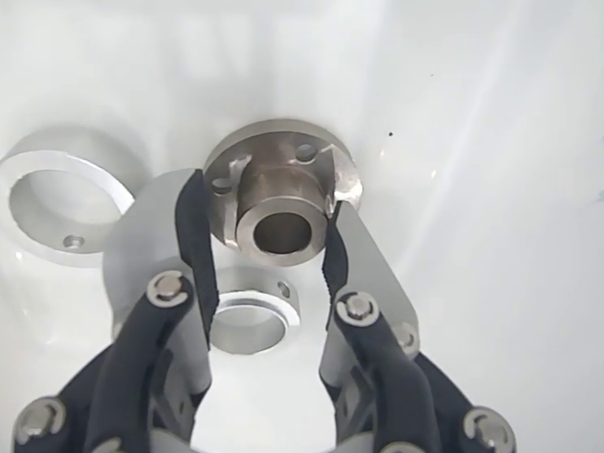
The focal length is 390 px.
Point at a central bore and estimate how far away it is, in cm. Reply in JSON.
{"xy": [282, 233], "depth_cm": 12.8}
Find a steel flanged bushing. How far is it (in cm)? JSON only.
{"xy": [277, 179], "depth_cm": 12.0}
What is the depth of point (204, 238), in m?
0.115
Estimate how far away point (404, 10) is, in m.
0.105
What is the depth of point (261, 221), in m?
0.124
